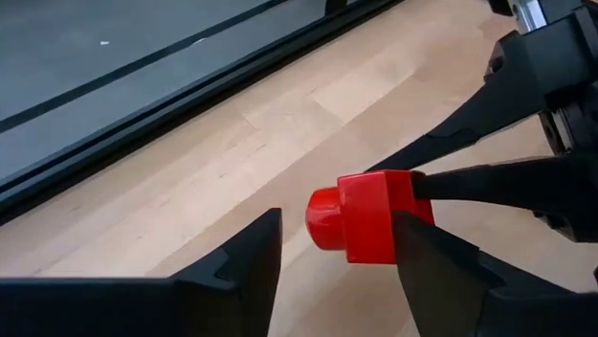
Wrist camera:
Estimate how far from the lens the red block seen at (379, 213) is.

0.110 metres.

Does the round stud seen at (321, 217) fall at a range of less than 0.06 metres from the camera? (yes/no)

No.

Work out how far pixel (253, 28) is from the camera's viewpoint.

1.946 metres.

